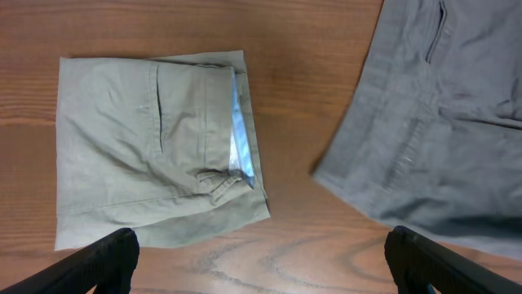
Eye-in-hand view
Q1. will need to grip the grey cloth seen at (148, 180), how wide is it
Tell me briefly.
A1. Just about 11.0 in.

